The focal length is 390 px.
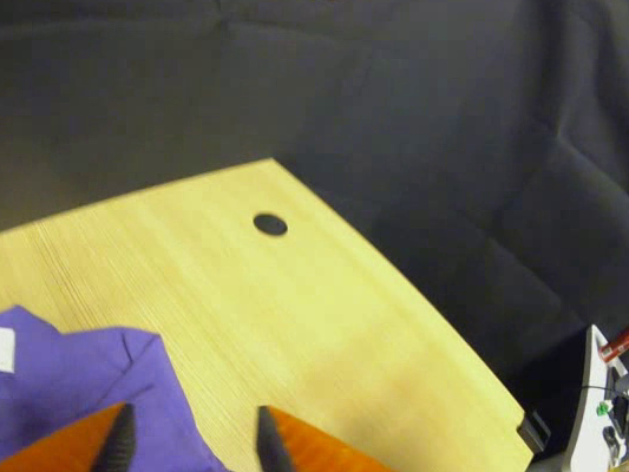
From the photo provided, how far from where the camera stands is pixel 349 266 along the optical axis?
2.031 feet

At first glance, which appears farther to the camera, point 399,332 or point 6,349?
point 399,332

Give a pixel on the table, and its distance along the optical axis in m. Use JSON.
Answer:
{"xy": [344, 341], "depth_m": 0.494}

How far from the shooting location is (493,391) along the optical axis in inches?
21.24

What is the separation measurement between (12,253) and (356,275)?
20.31 inches

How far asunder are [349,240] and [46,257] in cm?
49.1

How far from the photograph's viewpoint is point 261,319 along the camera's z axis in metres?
0.468

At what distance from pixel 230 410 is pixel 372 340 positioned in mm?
236

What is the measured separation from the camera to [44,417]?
0.258m

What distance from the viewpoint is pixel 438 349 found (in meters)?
0.556

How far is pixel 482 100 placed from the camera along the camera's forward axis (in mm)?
762

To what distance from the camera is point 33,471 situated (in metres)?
0.065

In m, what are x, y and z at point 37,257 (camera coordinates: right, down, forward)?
(-0.353, 0.027, 0.389)

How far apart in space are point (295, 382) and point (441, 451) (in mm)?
246

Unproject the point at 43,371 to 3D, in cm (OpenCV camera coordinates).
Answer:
(-27.5, 16.2, 29.4)

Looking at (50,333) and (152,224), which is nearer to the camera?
(50,333)

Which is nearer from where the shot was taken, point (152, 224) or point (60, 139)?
point (60, 139)

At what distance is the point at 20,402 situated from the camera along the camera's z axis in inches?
10.06
